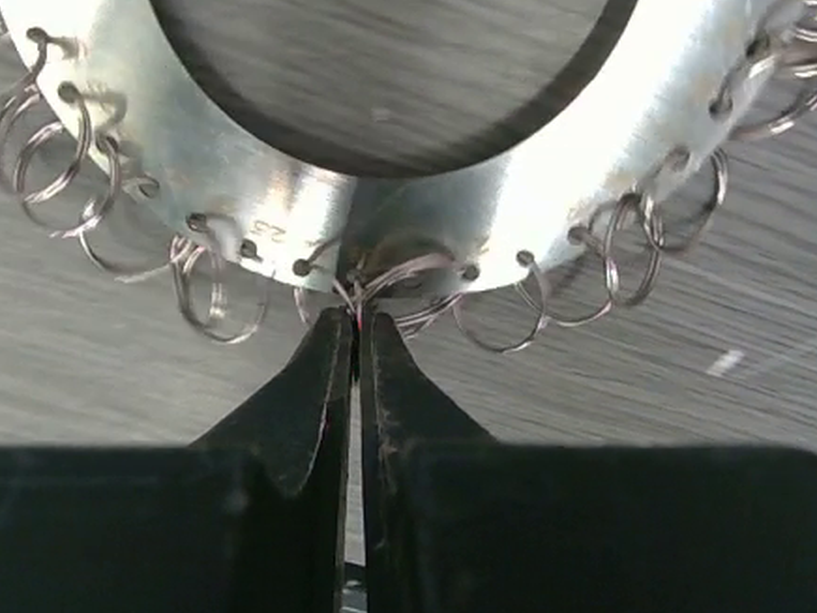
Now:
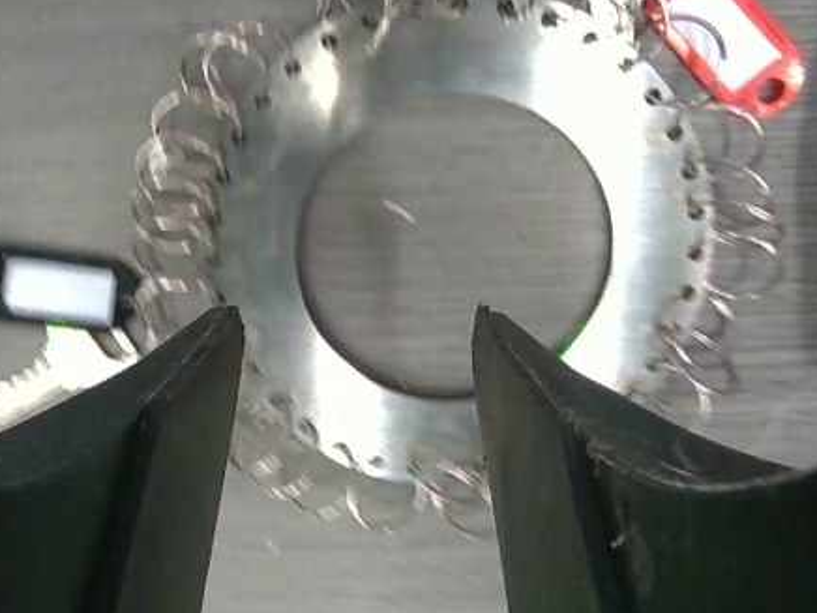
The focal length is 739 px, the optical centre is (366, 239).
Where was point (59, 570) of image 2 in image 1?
on the gripper
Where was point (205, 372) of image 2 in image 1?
on the gripper
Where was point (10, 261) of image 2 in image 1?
out of view
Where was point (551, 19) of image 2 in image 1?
out of view
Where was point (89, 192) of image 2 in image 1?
out of view
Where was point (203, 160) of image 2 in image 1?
out of view
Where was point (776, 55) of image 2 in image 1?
out of view
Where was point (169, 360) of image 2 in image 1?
on the gripper
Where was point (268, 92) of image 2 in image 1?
out of view
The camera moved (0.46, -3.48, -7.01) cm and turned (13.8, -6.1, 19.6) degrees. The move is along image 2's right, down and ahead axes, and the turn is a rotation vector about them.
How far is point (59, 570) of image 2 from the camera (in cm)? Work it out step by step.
Match in image 1: it moves with the camera, so can't triangulate
Estimated depth ≈ 6.3 cm
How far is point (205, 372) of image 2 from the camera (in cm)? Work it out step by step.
Match in image 1: it moves with the camera, so can't triangulate
Estimated depth ≈ 11.7 cm
